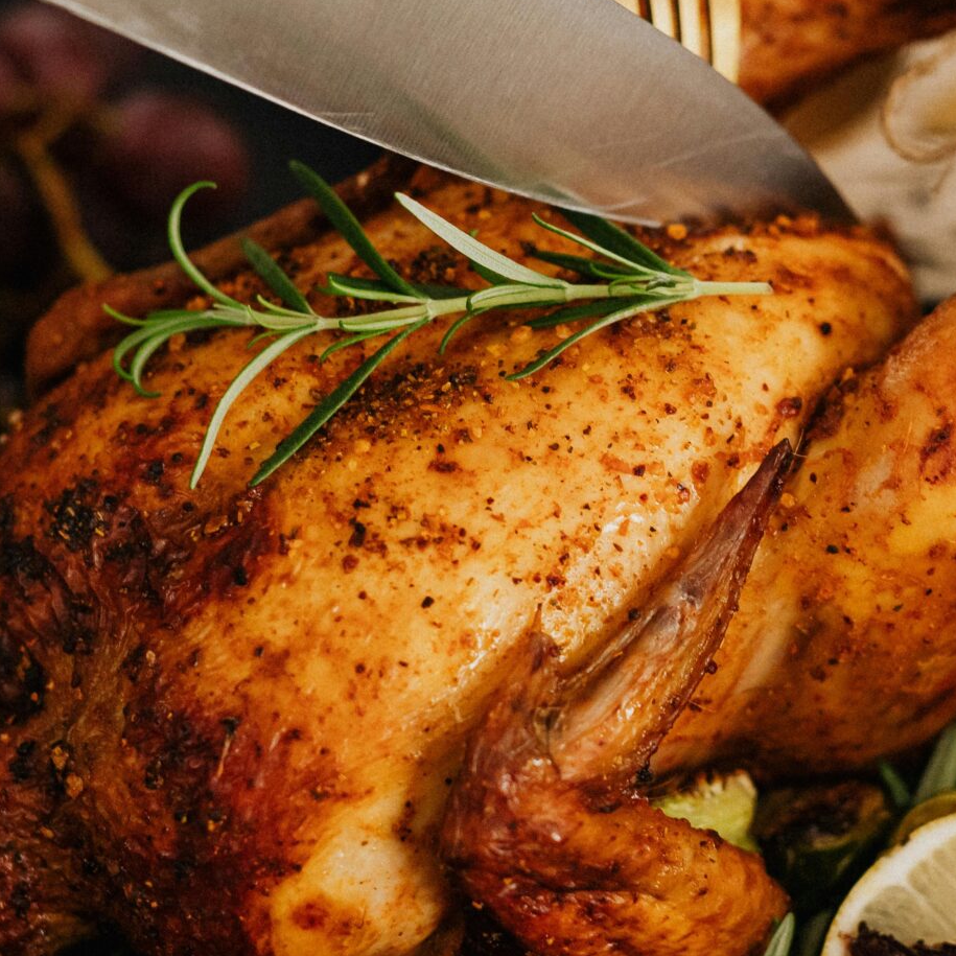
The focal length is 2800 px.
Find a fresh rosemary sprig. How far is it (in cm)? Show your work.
Pixel: (405, 302)
Edges: (116, 350), (769, 285)
Size in the image = √((769 − 116)² + (350 − 285)²) = 656 px
Actual size ≈ 10.6 cm
Distance = focal length × actual size / size in the image = 2800 × 10.6 / 656 = 45.2 cm
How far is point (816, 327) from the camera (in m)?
0.47
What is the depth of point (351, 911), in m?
0.44
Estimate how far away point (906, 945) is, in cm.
44.7
